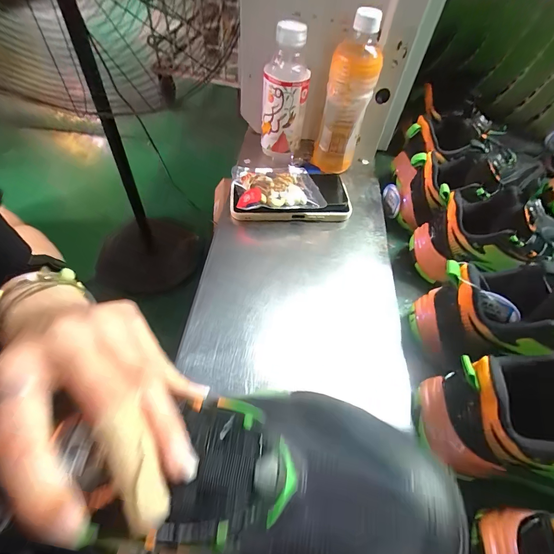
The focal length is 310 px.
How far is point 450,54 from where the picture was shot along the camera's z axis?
47.9 centimetres

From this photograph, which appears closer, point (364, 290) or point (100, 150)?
point (364, 290)

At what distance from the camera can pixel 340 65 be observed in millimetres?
389

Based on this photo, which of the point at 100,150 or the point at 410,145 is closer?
the point at 410,145

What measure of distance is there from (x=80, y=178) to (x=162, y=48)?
0.87m

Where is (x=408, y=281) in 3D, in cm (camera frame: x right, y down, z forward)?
(18.3, 0.6, 43.2)

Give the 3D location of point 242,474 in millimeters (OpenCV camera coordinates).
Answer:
(-17, 95, 149)

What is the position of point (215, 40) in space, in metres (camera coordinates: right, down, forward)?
(-0.301, -1.154, 1.514)

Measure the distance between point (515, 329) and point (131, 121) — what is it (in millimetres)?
927

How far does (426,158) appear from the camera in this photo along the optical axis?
415mm

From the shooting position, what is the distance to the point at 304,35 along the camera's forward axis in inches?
15.56

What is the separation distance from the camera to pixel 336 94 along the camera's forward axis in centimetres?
41.9

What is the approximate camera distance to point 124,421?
0.14 meters

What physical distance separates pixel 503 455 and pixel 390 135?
0.49m

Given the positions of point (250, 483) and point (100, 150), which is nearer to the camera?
point (250, 483)

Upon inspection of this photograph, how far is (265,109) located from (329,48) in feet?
0.49

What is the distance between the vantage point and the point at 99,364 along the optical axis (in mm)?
150

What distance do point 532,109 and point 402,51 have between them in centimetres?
29.4

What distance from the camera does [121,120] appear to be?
0.82 metres

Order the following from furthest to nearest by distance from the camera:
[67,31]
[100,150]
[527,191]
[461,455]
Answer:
[100,150] > [67,31] > [527,191] > [461,455]

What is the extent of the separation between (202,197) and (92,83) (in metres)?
0.98

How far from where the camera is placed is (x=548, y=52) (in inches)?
17.70

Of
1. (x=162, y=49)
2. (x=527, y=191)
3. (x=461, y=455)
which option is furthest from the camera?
(x=162, y=49)
